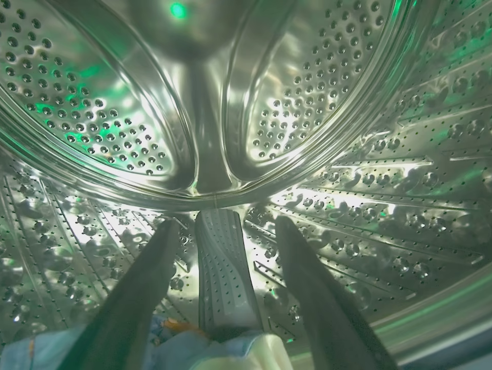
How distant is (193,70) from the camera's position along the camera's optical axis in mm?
260

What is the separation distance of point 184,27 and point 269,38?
0.286ft

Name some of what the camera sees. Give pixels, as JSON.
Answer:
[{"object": "drum", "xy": [60, 103]}]

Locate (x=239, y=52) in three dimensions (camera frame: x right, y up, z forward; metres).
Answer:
(-0.007, 0.135, 0.264)

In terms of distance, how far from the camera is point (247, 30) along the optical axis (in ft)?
0.83

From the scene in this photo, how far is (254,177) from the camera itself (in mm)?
353

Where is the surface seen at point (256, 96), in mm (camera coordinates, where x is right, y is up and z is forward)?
(13, 102, 299)

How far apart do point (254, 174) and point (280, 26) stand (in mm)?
174

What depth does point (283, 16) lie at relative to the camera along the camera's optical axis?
25.2 cm

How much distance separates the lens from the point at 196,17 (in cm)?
23.1

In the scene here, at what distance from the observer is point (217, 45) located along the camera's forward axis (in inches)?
9.92

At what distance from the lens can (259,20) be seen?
0.25m

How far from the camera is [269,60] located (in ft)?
0.92
